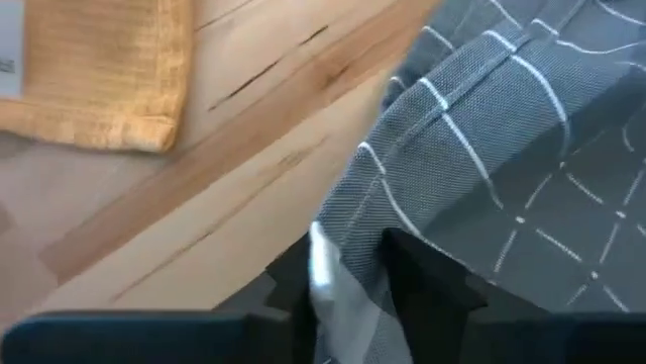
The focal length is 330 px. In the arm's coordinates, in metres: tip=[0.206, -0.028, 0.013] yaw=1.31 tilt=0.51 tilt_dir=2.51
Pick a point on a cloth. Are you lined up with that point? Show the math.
Cloth: pixel (108, 46)
Where the gripper would land: (355, 242)
Gap right in the image ≈ -0.088 m
Gap up in the image ≈ 0.070 m
Image right, in the arm's axes = (cos(yaw), sin(yaw)) = (cos(1.31), sin(1.31)) = (0.258, 0.966)
Image up, in the arm's axes = (-sin(yaw), cos(yaw)) = (-0.966, 0.258)
Move = gap right * image right + gap up * image up = -0.088 * (0.258, 0.966) + 0.070 * (-0.966, 0.258) = (-0.090, -0.067) m
Goal = tip + move = (0.206, -0.028) + (-0.090, -0.067) = (0.116, -0.095) m
Distance to move = sqrt((-0.090)^2 + (-0.067)^2) = 0.112 m
Lined up (within 0.02 m)? 0.112 >= 0.02, so no
